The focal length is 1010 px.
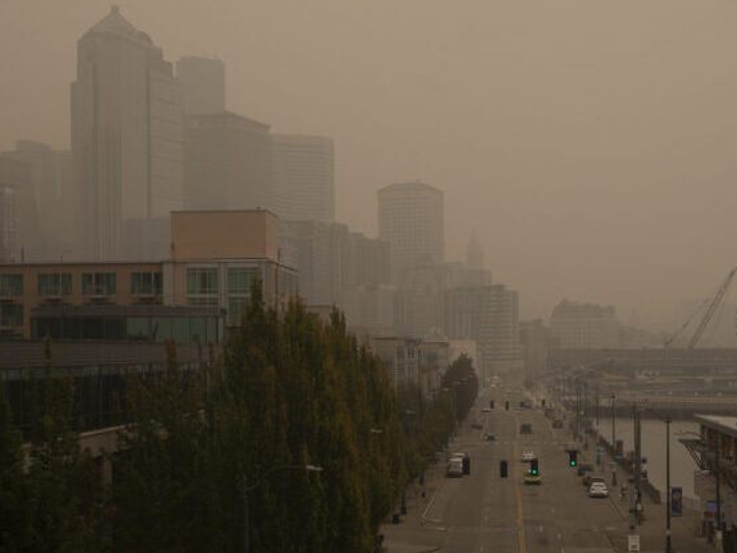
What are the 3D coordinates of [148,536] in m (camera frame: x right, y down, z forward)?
(-5.03, 5.98, 23.56)

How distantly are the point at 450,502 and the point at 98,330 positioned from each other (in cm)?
2579

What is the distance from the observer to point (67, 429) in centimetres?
1737

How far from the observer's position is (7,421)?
53.0 feet

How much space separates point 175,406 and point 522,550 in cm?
2911

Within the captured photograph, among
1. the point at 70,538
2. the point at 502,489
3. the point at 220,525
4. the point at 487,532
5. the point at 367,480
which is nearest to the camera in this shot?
the point at 70,538

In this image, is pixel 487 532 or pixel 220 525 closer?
pixel 220 525

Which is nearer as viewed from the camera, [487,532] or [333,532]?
[333,532]

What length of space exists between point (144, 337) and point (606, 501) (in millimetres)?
33305

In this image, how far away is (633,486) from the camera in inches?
2419

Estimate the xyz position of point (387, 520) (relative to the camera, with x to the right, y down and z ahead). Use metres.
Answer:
(1.16, 14.56, 59.89)

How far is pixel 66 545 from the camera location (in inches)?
631

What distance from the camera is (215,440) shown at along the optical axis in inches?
1039

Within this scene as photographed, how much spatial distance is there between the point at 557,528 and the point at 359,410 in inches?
903

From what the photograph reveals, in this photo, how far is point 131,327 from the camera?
65401 mm

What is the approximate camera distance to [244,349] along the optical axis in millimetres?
28742

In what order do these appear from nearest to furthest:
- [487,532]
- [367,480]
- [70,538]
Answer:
1. [70,538]
2. [367,480]
3. [487,532]

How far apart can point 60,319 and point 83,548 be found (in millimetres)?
52339

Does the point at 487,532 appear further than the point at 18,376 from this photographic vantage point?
Yes

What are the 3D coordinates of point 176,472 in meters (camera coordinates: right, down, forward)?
(-4.77, 4.90, 25.60)

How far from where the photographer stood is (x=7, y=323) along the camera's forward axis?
7474 centimetres

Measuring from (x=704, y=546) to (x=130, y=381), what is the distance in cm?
3320

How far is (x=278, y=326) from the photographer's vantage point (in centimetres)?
2970
